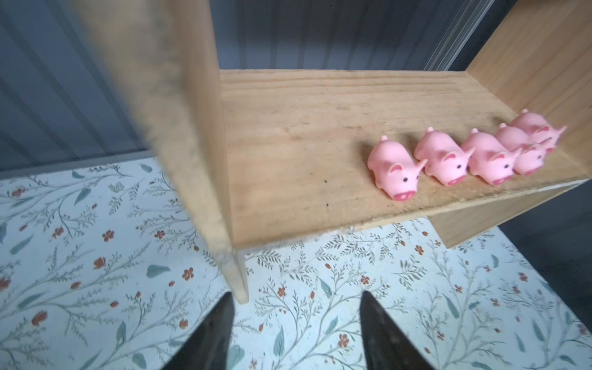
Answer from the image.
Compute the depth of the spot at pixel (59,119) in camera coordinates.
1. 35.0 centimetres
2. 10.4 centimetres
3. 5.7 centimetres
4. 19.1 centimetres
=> 1.
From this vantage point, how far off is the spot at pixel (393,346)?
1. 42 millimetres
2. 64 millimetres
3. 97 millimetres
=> 2.
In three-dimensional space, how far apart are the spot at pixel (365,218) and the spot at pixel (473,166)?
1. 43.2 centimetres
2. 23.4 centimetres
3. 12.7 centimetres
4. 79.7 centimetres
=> 3.
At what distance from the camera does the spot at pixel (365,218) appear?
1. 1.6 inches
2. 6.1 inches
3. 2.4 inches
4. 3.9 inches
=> 2.
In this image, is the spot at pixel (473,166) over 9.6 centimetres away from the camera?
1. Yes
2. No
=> 1.
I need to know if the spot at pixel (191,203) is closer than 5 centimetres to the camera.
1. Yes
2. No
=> 2.
